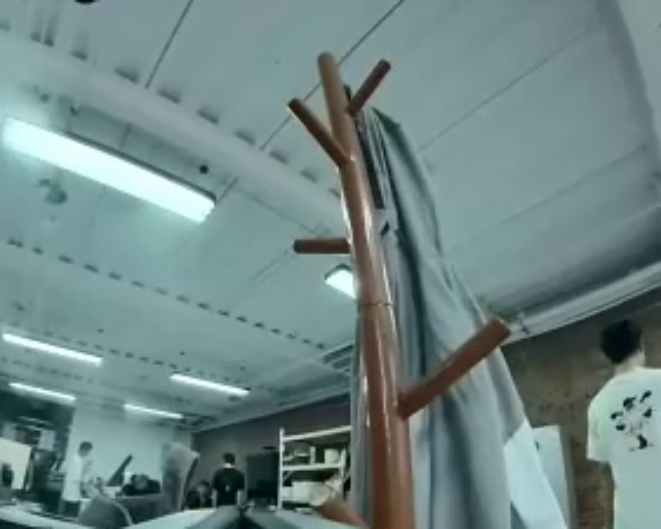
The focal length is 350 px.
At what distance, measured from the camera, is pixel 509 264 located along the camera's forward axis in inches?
128.81

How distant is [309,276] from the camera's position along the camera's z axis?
3266 mm

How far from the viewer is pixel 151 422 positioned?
4.24 meters

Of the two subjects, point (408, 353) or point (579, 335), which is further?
point (579, 335)

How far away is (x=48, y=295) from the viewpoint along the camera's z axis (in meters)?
3.02

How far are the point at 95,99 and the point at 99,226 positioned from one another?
1.30 meters

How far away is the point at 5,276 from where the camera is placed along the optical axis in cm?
268.2

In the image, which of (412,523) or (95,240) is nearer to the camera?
(412,523)

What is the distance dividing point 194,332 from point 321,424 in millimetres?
2131

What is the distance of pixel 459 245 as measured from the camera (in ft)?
9.95

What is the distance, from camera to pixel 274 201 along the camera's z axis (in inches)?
97.82

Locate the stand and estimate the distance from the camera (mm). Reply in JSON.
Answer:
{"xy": [370, 309], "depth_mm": 300}

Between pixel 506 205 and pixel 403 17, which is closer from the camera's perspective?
pixel 403 17

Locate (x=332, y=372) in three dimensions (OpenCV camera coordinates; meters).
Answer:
(0.062, 1.478, 4.782)

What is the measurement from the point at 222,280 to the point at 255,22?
7.367ft

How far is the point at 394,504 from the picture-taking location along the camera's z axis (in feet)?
0.69

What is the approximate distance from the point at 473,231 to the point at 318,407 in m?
3.13

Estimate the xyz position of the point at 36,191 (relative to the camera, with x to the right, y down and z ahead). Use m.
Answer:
(-2.115, -0.626, 2.074)
